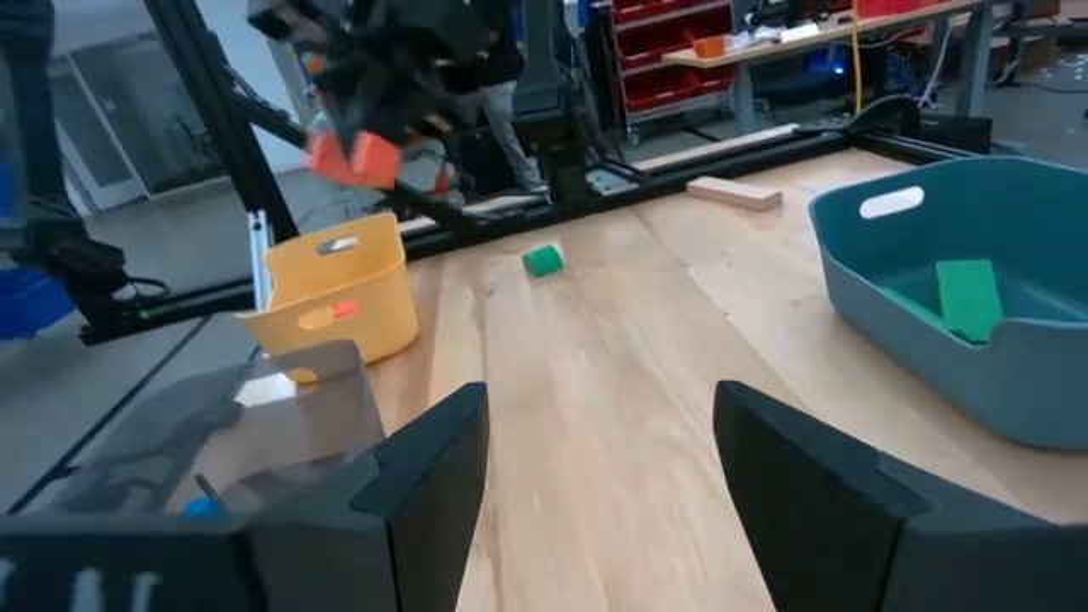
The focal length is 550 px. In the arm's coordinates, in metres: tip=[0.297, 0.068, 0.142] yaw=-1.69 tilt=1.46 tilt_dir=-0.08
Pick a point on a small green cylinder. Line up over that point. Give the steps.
Small green cylinder: pixel (543, 260)
Spot straight below the gripper: below the picture
Offset right in the picture ≈ -0.053 m
Offset up in the picture ≈ 0.424 m
Picture right, in the arm's axes = (cos(yaw), sin(yaw)) = (cos(-1.69), sin(-1.69)) = (-0.119, -0.993)
Picture up, in the arm's axes = (-sin(yaw), cos(yaw)) = (0.993, -0.119)
Move = offset right × picture right + offset up × picture up = -0.053 × (-0.119, -0.993) + 0.424 × (0.993, -0.119) = (0.427, 0.002) m
Goal = tip + move = (0.297, 0.068) + (0.427, 0.002) = (0.724, 0.070) m
Distance to move = √(0.427² + 0.002²) = 0.427 m
Lined up to begin with (within 0.02 m)? 0.427 ≥ 0.02, so no
